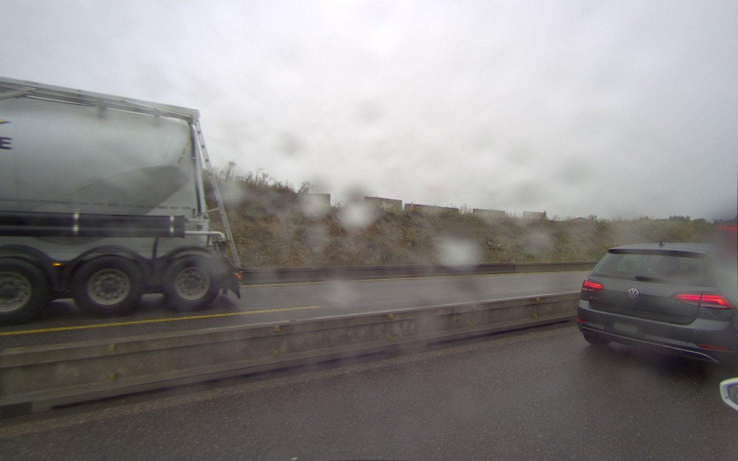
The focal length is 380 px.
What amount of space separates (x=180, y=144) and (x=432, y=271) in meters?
10.2

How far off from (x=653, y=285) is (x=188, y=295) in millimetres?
7196

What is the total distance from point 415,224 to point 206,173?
17676mm

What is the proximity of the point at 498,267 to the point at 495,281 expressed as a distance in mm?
4752

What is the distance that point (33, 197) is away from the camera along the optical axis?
20.0 ft

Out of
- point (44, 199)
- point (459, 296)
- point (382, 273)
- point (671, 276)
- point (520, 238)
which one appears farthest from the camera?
point (520, 238)

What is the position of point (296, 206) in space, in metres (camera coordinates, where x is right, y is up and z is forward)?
(-3.99, 1.37, 19.92)

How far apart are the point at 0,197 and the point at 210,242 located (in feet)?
10.4

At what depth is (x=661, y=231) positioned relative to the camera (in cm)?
4184

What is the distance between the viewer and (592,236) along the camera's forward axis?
35.6 m

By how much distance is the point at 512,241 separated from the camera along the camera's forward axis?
26417 millimetres

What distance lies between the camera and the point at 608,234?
3703 centimetres

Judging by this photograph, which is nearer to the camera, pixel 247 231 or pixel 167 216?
pixel 167 216

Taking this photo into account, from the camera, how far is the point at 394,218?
918 inches

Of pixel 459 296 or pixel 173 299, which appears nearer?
pixel 173 299

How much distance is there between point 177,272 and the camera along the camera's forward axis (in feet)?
23.5

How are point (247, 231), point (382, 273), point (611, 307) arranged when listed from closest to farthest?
point (611, 307)
point (247, 231)
point (382, 273)

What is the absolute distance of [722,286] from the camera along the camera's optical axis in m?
3.54

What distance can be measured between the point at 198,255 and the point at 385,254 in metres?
12.9

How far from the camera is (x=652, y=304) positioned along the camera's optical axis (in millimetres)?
3879

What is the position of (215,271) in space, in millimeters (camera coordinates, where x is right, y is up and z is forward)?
(-3214, -754, 7801)

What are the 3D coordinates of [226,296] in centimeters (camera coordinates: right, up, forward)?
(-298, -123, 774)
